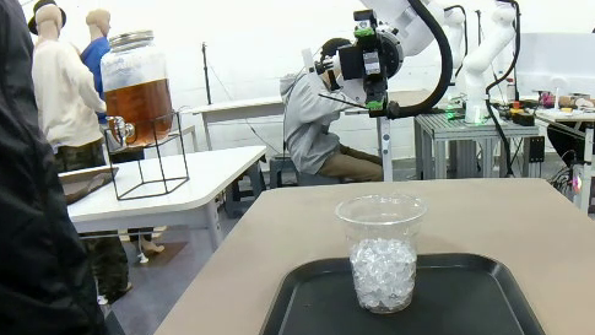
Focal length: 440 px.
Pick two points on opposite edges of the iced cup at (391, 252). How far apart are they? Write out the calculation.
Real size ≈ 12.6 cm
Edges: (377, 195), (405, 307)
Apparent size = √((405 - 377)² + (307 - 195)²) = 115 px
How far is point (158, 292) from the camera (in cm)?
238.1
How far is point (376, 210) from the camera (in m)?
0.477
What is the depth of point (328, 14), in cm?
366.9
